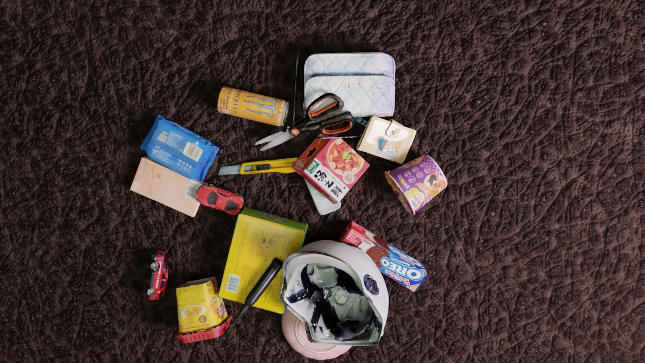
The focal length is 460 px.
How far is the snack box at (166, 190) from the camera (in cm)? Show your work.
Opposite edges: (135, 174), (199, 203)
Physical size parallel to the image plane ≈ 16.1 cm
Apparent size = √((199 - 135)² + (203 - 174)²) = 70 px
Depth = focal length × physical size / apparent size = 460 × 16.1 / 70 = 105.8 cm
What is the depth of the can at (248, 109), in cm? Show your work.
Opposite edges: (218, 98), (287, 115)
Physical size parallel to the image plane ≈ 15.4 cm
Apparent size = √((287 - 218)² + (115 - 98)²) = 71 px
Depth = focal length × physical size / apparent size = 460 × 15.4 / 71 = 99.8 cm
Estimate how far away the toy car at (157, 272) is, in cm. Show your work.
Opposite edges: (162, 251), (155, 300)
Physical size parallel to the image plane ≈ 11.7 cm
Apparent size = √((162 - 155)² + (300 - 251)²) = 49 px
Depth = focal length × physical size / apparent size = 460 × 11.7 / 49 = 109.8 cm
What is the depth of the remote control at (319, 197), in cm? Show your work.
Opposite edges: (305, 181), (341, 205)
Physical size parallel to the image plane ≈ 9.7 cm
Apparent size = √((341 - 305)² + (205 - 181)²) = 43 px
Depth = focal length × physical size / apparent size = 460 × 9.7 / 43 = 103.8 cm
